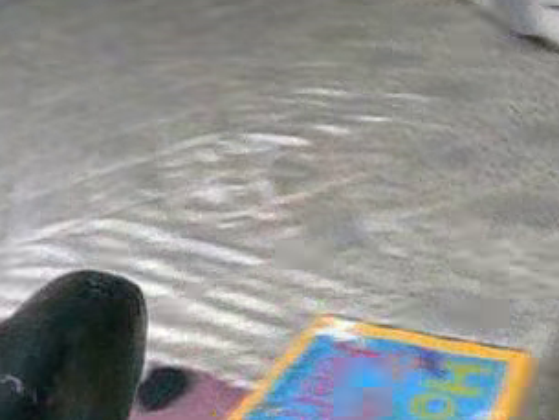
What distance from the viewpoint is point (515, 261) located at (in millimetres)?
642

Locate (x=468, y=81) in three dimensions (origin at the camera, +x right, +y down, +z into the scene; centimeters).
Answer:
(23.5, -15.8, 92.6)

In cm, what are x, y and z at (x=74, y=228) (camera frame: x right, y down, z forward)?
(-22.2, 2.1, 83.4)

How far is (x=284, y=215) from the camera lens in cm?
76.9

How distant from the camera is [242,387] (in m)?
0.578

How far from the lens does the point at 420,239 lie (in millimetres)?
694

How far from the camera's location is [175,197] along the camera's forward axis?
0.841 m

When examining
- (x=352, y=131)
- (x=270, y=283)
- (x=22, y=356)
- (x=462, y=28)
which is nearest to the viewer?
(x=22, y=356)

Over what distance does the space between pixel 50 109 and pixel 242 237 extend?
1.610ft

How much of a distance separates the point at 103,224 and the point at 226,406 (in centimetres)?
33.7

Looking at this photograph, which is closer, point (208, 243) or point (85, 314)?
point (85, 314)

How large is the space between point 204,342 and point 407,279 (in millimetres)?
185

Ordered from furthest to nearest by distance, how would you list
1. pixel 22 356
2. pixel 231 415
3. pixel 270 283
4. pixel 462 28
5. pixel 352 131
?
1. pixel 462 28
2. pixel 352 131
3. pixel 270 283
4. pixel 231 415
5. pixel 22 356

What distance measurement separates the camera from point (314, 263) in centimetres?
69.5

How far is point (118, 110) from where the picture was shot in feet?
3.466

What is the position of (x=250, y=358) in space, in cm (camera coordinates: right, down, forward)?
(-2.4, 12.3, 61.4)

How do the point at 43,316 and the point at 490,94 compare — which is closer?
the point at 43,316

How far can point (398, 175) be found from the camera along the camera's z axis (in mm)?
788

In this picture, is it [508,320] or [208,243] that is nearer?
[508,320]

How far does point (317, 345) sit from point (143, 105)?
56.6 centimetres

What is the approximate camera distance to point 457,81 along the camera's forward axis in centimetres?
93.1

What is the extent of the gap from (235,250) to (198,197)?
0.117m

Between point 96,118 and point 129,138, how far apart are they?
3.71 inches
